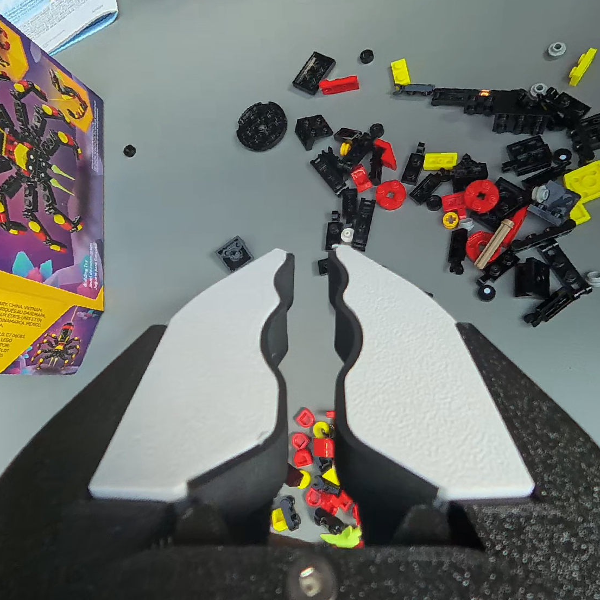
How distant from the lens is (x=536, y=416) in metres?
0.074

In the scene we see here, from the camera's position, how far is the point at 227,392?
0.079 meters

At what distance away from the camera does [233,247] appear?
0.249 m

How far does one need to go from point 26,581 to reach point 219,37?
318 mm

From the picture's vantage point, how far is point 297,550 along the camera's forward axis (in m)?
0.054

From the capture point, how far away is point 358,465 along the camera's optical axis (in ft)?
0.234

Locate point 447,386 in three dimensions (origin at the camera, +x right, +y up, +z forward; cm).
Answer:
(2.7, -1.5, 7.9)

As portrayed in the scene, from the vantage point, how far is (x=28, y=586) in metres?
0.055

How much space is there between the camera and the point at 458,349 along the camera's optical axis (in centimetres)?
8.7

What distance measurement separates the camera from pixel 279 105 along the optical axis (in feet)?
0.870

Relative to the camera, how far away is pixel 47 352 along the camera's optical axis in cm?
24.7

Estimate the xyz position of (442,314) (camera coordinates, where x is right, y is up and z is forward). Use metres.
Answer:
(0.032, -0.003, 0.096)

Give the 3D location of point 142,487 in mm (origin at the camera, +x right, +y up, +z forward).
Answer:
(-23, -27, 65)
